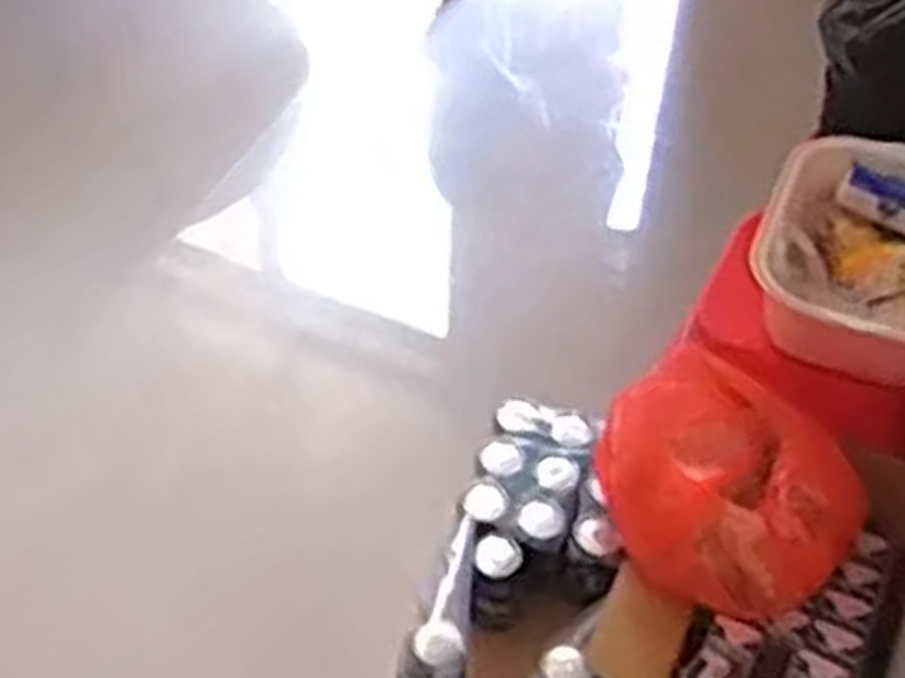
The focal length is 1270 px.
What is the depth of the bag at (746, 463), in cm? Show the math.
Edge pixels: (606, 416), (834, 574)
Real size ~ 28.2 cm
Apparent size = sqrt((834 - 606)**2 + (574 - 416)**2) = 277 px
Depth = focal length * real size / apparent size = 1270 * 28.2 / 277 = 129.3 cm
